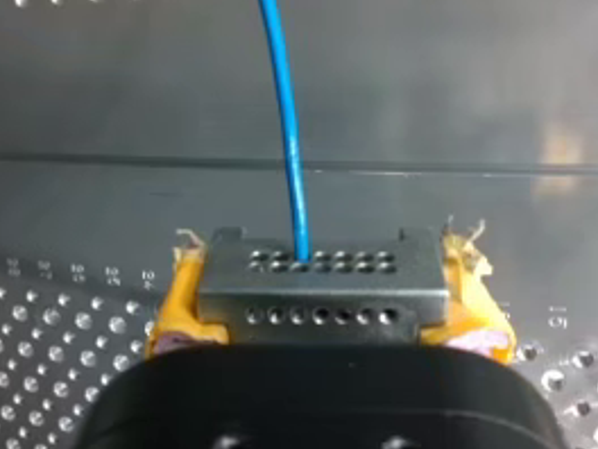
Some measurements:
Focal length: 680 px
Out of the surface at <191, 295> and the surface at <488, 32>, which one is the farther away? The surface at <488, 32>.
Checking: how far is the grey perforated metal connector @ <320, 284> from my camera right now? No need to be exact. 12 centimetres.
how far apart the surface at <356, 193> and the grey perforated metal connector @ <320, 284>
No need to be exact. 15 centimetres.
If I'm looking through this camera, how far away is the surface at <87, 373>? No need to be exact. 35 centimetres.
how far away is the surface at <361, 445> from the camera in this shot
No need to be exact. 7 centimetres.
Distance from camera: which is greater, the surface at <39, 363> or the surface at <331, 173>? The surface at <39, 363>.
